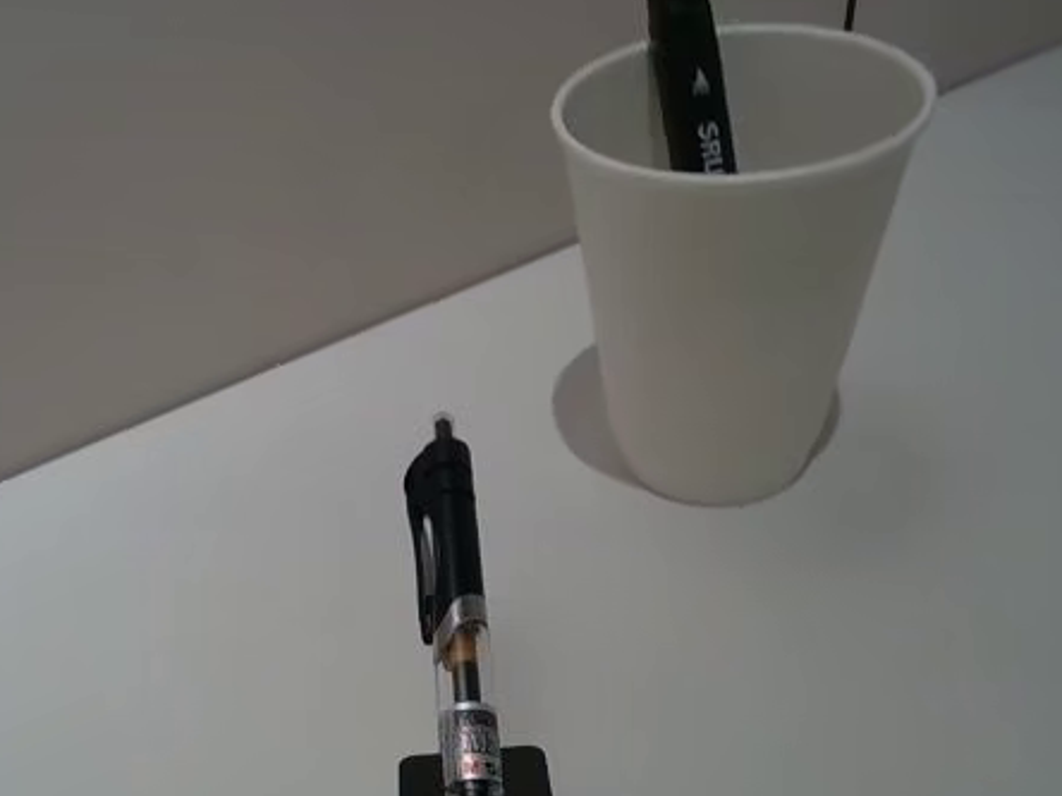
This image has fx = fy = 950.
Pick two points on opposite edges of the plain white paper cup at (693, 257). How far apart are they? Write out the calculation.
Physical size ≈ 13.4 cm
Edge pixels: (624, 471), (769, 26)
Size in pixels = sqrt((769 - 624)^2 + (471 - 26)^2) = 468 px
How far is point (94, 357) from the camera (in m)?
0.339
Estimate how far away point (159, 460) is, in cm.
34.0
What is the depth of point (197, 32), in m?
0.294
